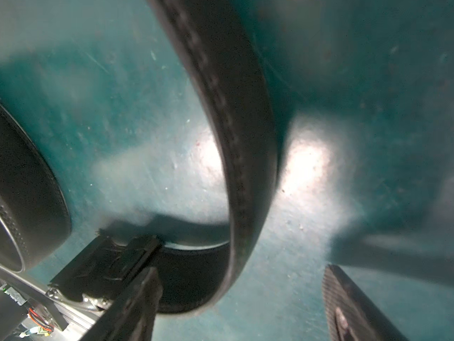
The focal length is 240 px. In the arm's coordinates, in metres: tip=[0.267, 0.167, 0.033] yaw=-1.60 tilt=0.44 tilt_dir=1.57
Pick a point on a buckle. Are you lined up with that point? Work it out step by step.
Buckle: at (110, 266)
Spot straight below the gripper: (235, 283)
Gap right in the image ≈ -0.088 m
Gap up in the image ≈ -0.044 m (measured in the arm's xy plane; from this camera angle, the point appears above the landing spot)
Image right, in the arm's axes = (cos(yaw), sin(yaw)) = (cos(-1.60), sin(-1.60)) = (-0.029, -1.000)
Image up, in the arm's axes = (-sin(yaw), cos(yaw)) = (1.000, -0.029)
Move = gap right × image right + gap up × image up = -0.088 × (-0.029, -1.000) + (-0.044) × (1.000, -0.029) = (-0.041, 0.089) m
Goal = tip + move = (0.267, 0.167) + (-0.041, 0.089) = (0.226, 0.256) m
Distance to move = √((-0.041)² + 0.089²) = 0.098 m
Lined up (within 0.02 m)? 0.098 ≥ 0.02, so no
